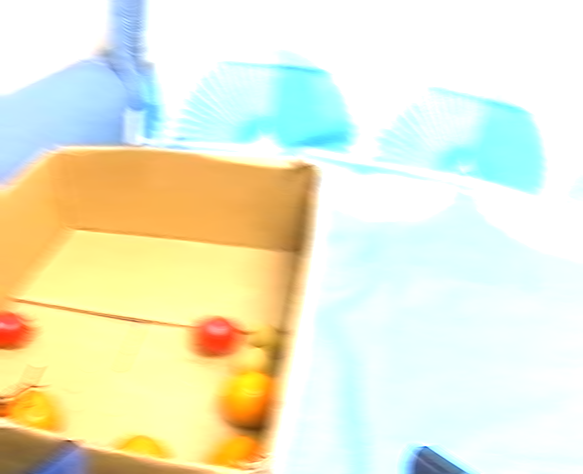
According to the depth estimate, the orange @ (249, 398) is thirty-two centimetres from the camera.
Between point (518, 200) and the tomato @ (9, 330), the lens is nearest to the tomato @ (9, 330).
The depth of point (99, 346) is forty centimetres.
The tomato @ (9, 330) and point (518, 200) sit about sixty-eight centimetres from each other.
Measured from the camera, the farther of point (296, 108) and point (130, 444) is point (296, 108).
